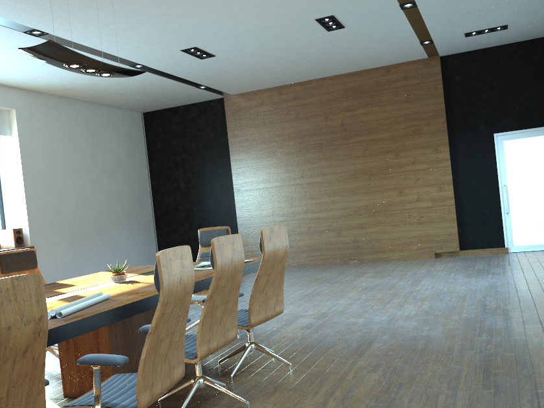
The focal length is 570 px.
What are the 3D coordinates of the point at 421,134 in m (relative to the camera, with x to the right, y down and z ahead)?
(2.79, -1.30, 10.71)

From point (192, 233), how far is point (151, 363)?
1004 centimetres

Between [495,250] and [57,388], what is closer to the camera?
[57,388]

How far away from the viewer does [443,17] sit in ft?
27.0

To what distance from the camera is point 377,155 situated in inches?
434

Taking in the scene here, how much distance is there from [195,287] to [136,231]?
861cm

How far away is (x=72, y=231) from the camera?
10543mm

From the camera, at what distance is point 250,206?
12.0 metres

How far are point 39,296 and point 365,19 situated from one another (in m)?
6.84

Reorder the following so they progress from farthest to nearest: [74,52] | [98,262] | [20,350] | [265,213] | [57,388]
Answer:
1. [265,213]
2. [98,262]
3. [57,388]
4. [74,52]
5. [20,350]

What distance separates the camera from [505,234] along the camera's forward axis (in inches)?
406

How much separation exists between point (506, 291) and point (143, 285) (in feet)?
14.5

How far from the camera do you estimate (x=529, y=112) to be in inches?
398

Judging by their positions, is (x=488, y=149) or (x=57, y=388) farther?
(x=488, y=149)

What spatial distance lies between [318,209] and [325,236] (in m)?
0.56

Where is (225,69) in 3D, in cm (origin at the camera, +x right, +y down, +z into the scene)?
(-80, -231, 991)

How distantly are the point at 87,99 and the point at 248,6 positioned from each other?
5.23 metres

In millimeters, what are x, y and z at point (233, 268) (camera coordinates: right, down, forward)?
(-245, 416, 3673)

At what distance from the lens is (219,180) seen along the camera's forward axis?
12.4m

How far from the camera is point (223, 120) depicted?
1230 cm

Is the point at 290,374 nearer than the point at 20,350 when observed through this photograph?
No

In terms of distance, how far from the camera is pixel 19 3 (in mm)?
6155

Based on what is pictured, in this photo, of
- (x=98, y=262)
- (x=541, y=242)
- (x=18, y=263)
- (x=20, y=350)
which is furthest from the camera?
(x=98, y=262)
